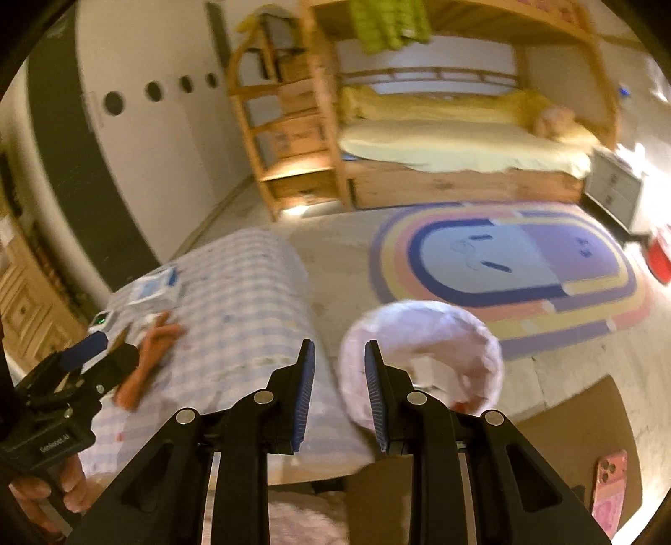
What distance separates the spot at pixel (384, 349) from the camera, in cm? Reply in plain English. From the viewpoint of this photo, the spot at pixel (384, 349) is 50.3 cm away.
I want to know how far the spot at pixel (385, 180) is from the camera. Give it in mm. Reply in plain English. The depth of the spot at pixel (385, 180) is 1226 mm.
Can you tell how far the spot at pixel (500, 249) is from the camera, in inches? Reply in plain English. Measured from the camera, the spot at pixel (500, 249) is 36.6 in away.
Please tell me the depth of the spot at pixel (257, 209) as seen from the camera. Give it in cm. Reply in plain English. Seen from the camera, the spot at pixel (257, 209) lies at a depth of 171.9 cm.
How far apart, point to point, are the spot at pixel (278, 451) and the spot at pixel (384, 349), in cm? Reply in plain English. Straight-line distance, the spot at pixel (278, 451) to the spot at pixel (384, 349): 45.7 cm.
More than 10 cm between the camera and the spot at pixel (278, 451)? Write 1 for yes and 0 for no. 0
